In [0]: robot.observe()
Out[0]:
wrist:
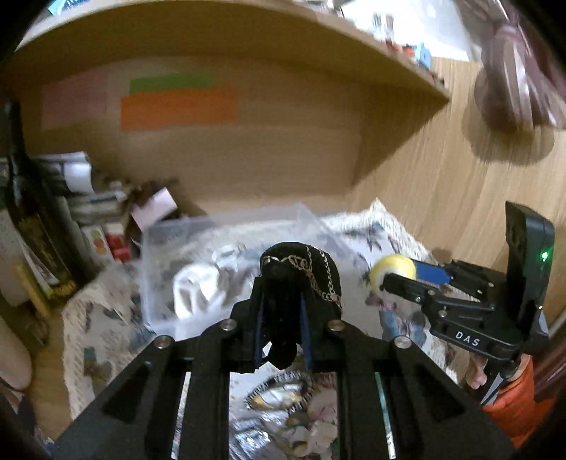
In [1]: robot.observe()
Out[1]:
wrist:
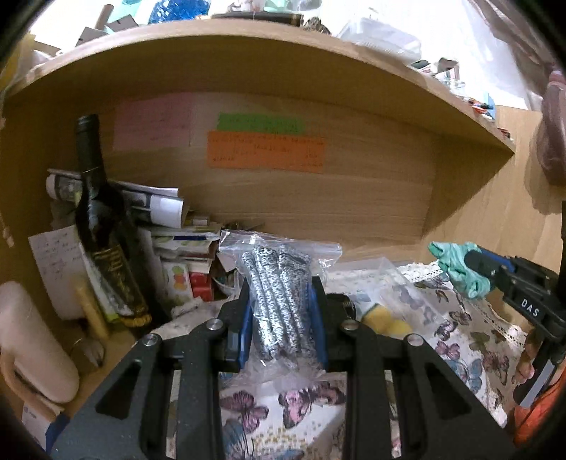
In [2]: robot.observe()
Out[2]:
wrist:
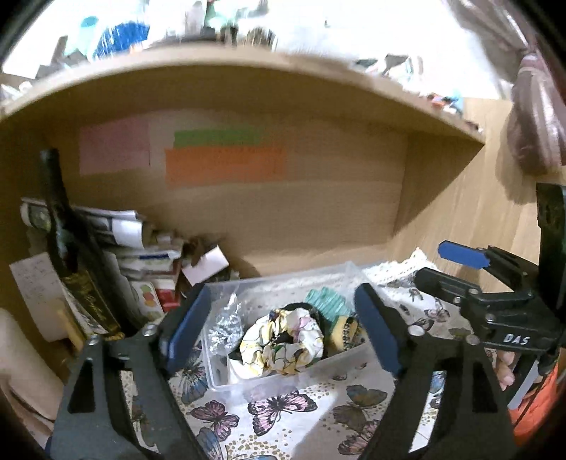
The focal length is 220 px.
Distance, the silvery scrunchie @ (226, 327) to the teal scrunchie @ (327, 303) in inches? Roughly 5.5 inches in a straight line.
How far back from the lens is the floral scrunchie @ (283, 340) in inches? Estimated at 8.2 inches.
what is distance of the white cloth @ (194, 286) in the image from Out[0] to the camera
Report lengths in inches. 8.8 inches or so.
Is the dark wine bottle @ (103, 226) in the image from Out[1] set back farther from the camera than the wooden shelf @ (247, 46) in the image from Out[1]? yes
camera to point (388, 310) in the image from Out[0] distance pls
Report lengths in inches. It's roughly 11.2 inches from the lens.
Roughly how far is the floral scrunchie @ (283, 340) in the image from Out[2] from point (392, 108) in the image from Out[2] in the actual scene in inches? roughly 11.7 inches
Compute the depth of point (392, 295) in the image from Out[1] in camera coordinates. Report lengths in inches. Around 13.3 inches.
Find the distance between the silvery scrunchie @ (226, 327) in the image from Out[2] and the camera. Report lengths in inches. I'd say 8.2 inches.
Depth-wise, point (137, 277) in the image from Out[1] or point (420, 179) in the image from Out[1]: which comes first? Point (137, 277) in the image from Out[1] is in front.
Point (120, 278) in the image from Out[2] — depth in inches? Close to 8.7 inches.
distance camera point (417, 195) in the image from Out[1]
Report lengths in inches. Depth: 17.9 inches.
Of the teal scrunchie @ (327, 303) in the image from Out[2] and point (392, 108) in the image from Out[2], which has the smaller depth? Point (392, 108) in the image from Out[2] is the nearer one.
